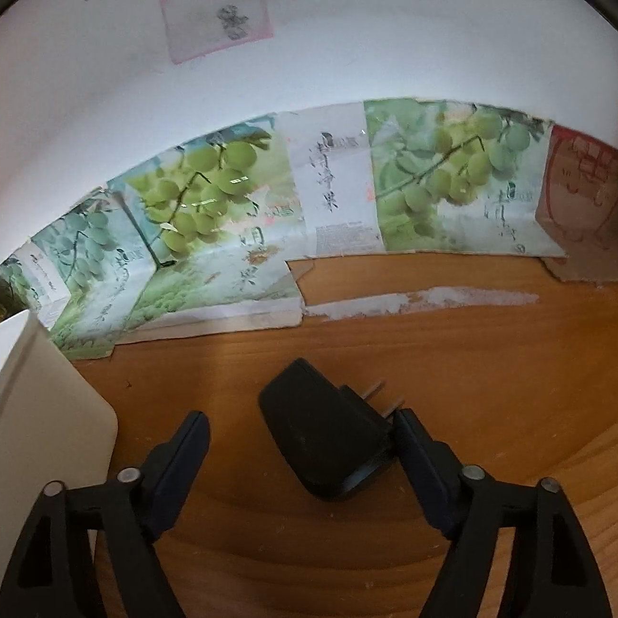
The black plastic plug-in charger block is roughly 1.5 inches across.
